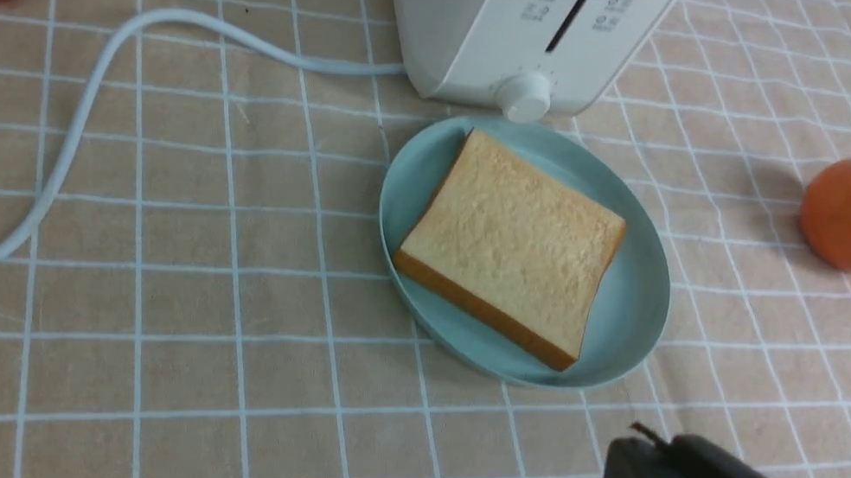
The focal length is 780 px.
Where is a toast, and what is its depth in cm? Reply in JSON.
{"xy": [512, 242], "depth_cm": 42.4}
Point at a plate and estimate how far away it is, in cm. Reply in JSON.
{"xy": [628, 318], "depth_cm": 45.3}
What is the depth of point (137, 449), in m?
0.35
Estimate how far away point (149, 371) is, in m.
0.37
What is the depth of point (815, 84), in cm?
65.4
